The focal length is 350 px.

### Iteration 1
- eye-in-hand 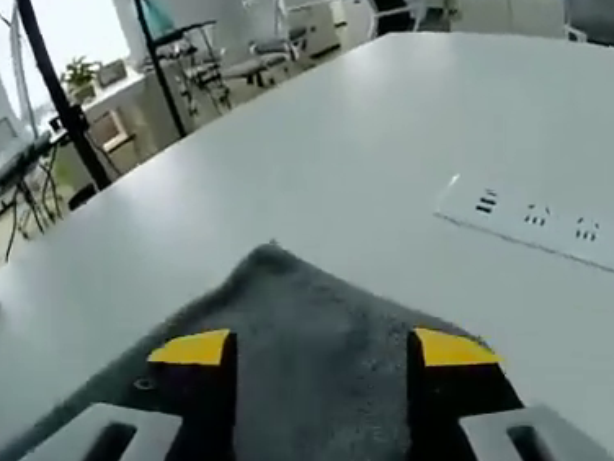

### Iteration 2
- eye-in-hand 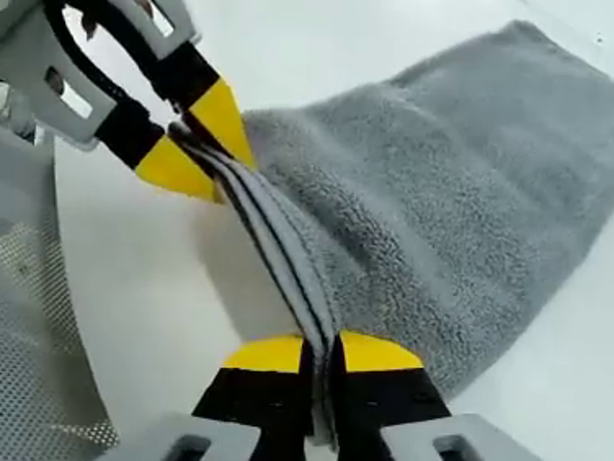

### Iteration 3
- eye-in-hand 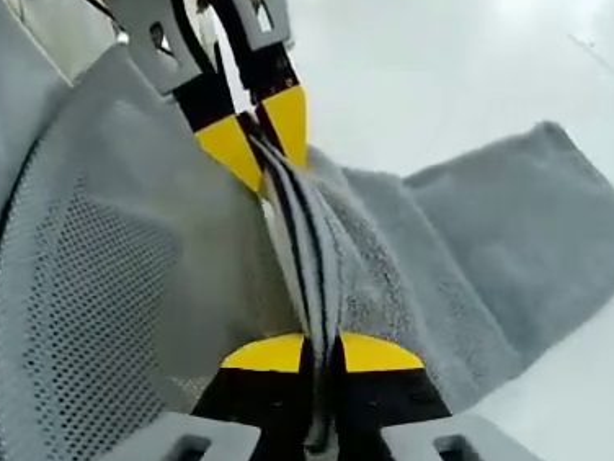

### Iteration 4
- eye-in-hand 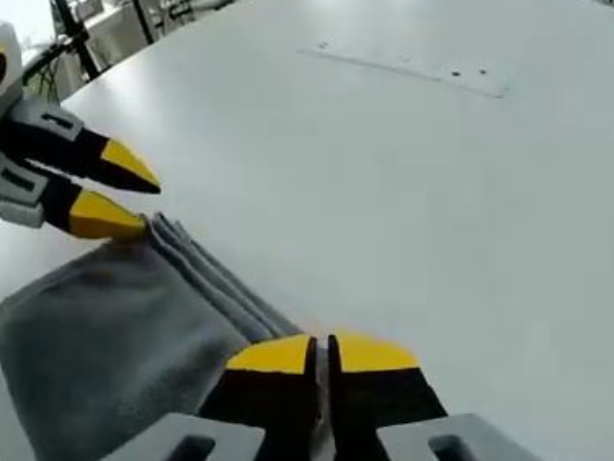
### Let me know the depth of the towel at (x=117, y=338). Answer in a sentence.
Looking through the camera, the towel at (x=117, y=338) is about 17.1 cm away.

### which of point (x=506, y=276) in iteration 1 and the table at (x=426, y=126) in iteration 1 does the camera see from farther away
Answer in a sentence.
Measured from the camera, the farther of point (x=506, y=276) in iteration 1 and the table at (x=426, y=126) in iteration 1 is the table at (x=426, y=126) in iteration 1.

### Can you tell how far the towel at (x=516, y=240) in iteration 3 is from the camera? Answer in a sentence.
Along the camera's viewing axis, the towel at (x=516, y=240) in iteration 3 is 24.1 cm out.

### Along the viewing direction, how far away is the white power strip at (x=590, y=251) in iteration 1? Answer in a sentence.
The camera is separated from the white power strip at (x=590, y=251) in iteration 1 by 17.9 cm.

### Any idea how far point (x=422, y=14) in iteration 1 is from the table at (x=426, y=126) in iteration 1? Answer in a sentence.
Measured in 3D, the distance from point (x=422, y=14) in iteration 1 to the table at (x=426, y=126) in iteration 1 is 215.3 cm.

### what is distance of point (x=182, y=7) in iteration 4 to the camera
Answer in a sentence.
Point (x=182, y=7) in iteration 4 appears at a camera distance of 239.9 cm.

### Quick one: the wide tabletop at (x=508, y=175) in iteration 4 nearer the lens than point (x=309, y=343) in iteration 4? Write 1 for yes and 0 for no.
0

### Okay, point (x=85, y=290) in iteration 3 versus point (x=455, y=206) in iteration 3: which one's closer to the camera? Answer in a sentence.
Depth-wise, of point (x=85, y=290) in iteration 3 and point (x=455, y=206) in iteration 3, the nearer is point (x=85, y=290) in iteration 3.

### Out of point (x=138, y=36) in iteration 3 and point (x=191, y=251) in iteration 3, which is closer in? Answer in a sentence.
Of point (x=191, y=251) in iteration 3 and point (x=138, y=36) in iteration 3, the one nearer the lens is point (x=138, y=36) in iteration 3.

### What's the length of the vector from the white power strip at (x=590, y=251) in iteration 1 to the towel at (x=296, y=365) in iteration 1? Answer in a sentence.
The estimated distance from the towel at (x=296, y=365) in iteration 1 to the white power strip at (x=590, y=251) in iteration 1 is 20.6 cm.

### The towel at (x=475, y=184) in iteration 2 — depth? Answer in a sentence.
The depth at the towel at (x=475, y=184) in iteration 2 is 17.7 cm.

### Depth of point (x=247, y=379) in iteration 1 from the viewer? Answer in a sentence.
From the lens, point (x=247, y=379) in iteration 1 is about 18.3 cm away.

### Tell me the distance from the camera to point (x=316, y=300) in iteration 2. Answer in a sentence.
Along the camera's viewing axis, point (x=316, y=300) in iteration 2 is 12.6 cm out.

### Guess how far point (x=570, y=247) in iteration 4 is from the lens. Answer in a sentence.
Point (x=570, y=247) in iteration 4 is at a depth of 18.0 cm.

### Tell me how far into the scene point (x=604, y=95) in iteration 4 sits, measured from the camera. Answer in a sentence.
The range from the camera to point (x=604, y=95) in iteration 4 is 26.0 cm.

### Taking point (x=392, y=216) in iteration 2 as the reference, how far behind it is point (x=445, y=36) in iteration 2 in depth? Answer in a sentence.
Behind point (x=392, y=216) in iteration 2, at a greater camera distance, sits point (x=445, y=36) in iteration 2, by 11.2 cm.

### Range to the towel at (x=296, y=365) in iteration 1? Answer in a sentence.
In camera coordinates, the towel at (x=296, y=365) in iteration 1 has a depth of 18.2 cm.

